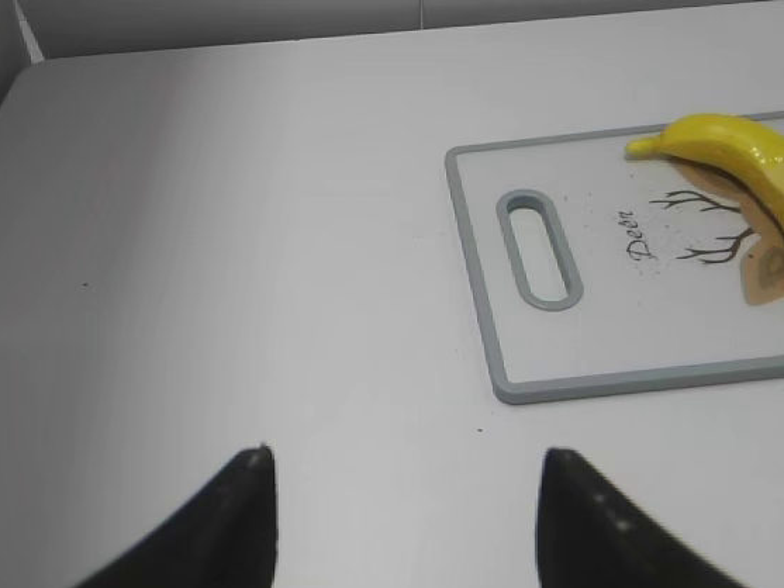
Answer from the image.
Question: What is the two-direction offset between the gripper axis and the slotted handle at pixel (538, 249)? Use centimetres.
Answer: 9.2cm right, 4.6cm down

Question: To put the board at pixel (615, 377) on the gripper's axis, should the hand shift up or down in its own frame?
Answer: down

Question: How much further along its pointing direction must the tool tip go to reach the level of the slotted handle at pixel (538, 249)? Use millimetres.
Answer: about 345mm

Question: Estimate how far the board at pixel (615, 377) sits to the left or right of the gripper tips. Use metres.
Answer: 0.121m right

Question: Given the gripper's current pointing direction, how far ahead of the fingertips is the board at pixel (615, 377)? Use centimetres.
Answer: about 25.1cm

